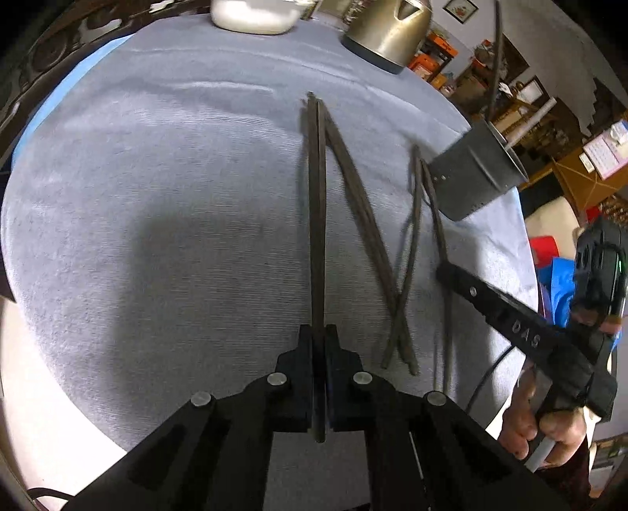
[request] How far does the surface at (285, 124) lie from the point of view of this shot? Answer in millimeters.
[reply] 172 millimeters
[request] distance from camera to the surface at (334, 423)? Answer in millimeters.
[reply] 62 millimeters
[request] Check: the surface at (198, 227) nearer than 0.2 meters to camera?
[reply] yes
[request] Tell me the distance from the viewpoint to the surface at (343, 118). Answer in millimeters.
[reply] 207 millimeters
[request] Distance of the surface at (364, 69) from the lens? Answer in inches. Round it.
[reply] 12 inches
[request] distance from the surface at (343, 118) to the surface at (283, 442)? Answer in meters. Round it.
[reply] 0.27 meters
